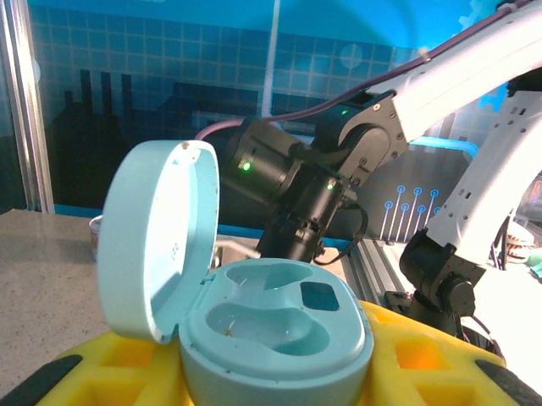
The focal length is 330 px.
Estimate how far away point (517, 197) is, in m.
0.366
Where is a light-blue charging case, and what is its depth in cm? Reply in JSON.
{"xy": [273, 331], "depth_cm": 7.6}
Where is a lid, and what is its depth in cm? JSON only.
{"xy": [164, 287], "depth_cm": 8.7}
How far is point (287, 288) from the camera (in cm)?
8.7
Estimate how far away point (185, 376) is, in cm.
7.0
